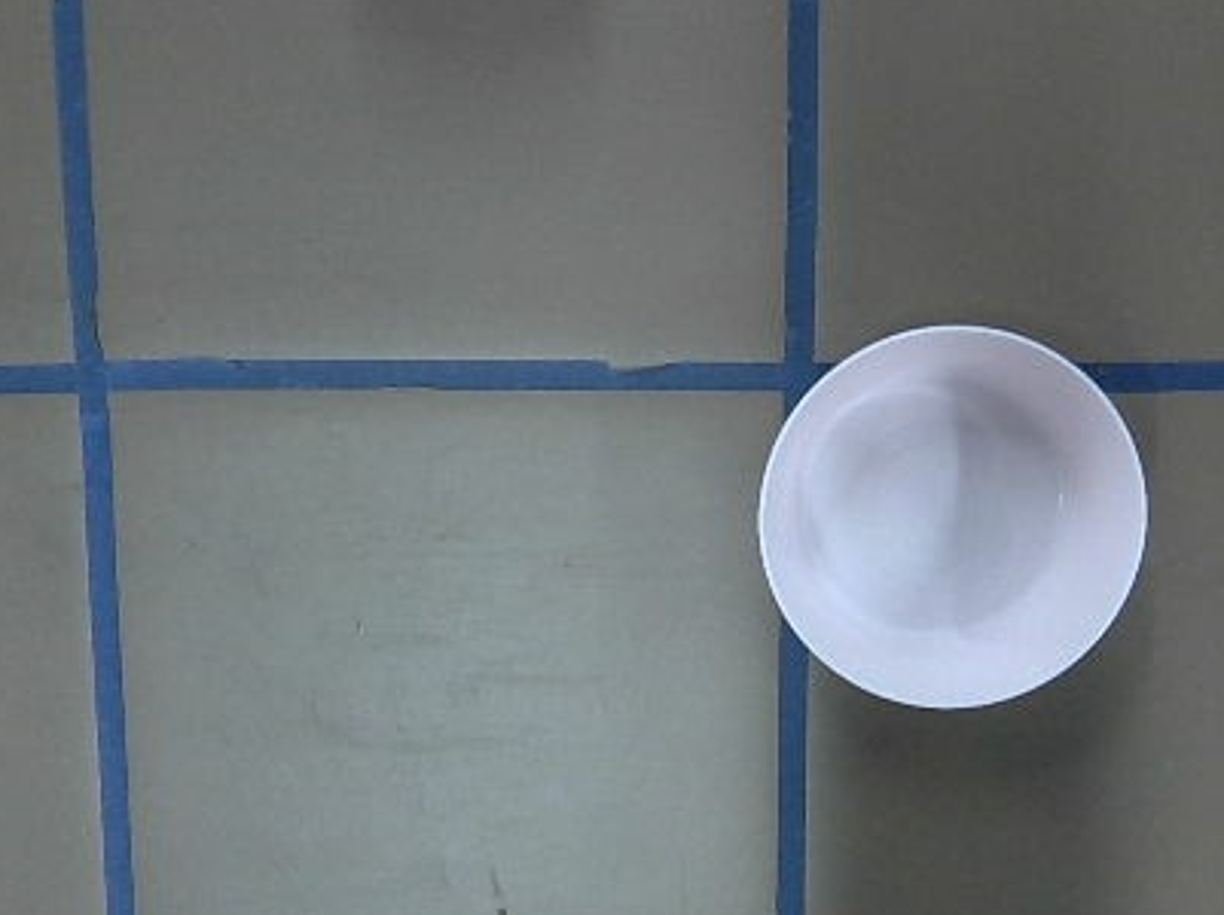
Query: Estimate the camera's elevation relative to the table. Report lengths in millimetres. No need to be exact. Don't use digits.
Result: four hundred seventy-seven millimetres
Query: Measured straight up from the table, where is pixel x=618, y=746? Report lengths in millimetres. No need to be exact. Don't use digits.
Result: zero millimetres
